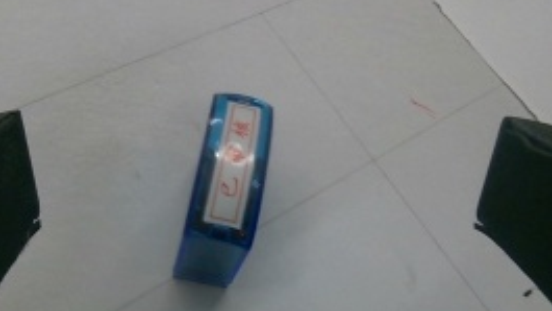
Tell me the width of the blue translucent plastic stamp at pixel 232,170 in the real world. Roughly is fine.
Approx. 2 centimetres.
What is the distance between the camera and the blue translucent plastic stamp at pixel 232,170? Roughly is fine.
Approx. 12 centimetres.
